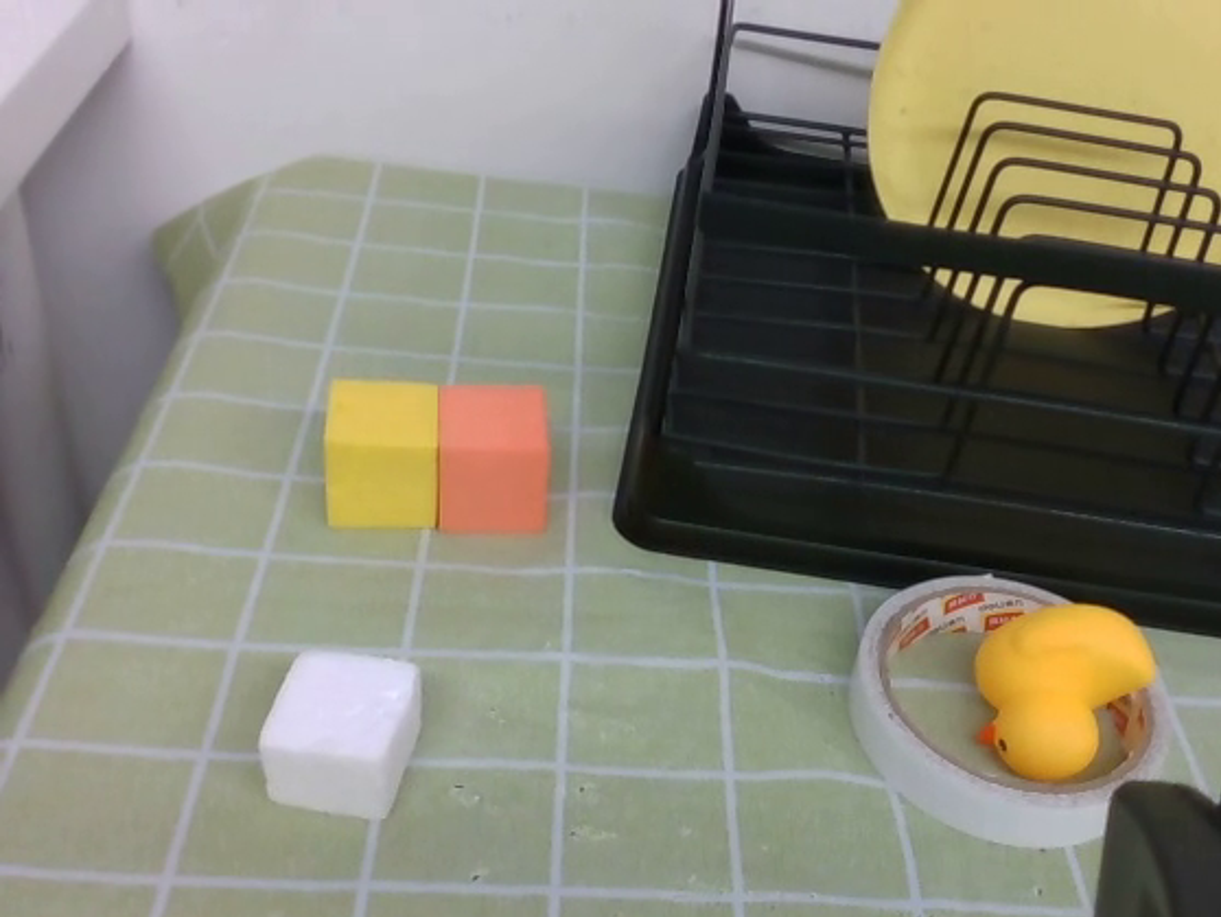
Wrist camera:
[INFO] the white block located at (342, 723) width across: 4.0 centimetres.
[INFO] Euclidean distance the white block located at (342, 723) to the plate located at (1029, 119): 39.9 centimetres.
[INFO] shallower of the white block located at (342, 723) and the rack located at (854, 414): The white block.
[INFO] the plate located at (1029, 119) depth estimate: 57.7 centimetres.
